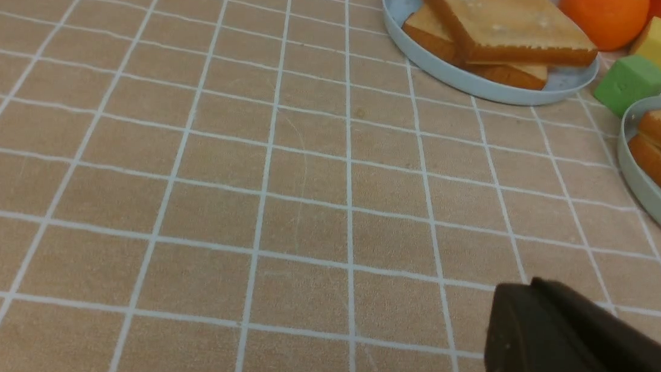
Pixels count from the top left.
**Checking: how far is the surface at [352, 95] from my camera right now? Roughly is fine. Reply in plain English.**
The depth of the surface at [352, 95] is 14 in.

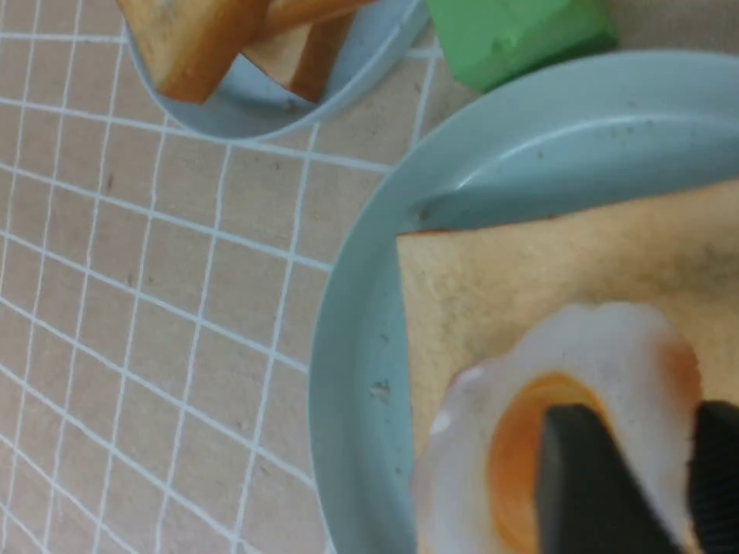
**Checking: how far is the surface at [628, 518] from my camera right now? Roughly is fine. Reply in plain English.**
The depth of the surface at [628, 518] is 3 in.

